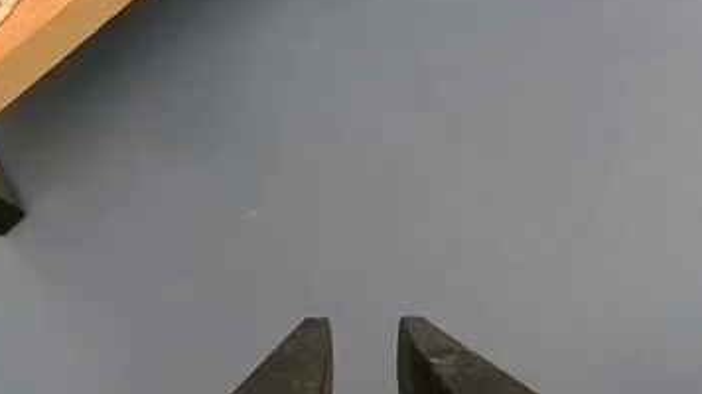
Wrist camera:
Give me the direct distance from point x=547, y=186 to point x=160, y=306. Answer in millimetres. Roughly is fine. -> 105 millimetres
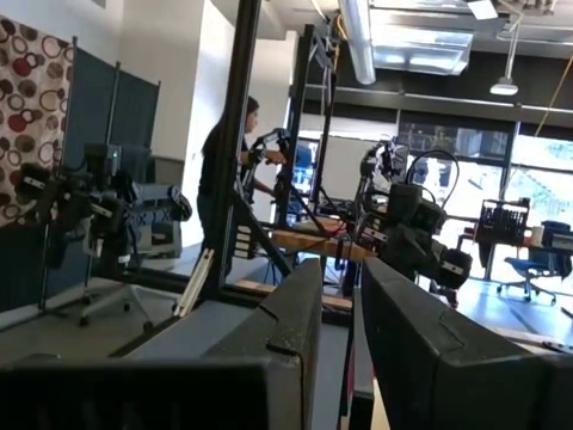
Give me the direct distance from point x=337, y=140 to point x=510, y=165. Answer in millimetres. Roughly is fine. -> 1966 millimetres
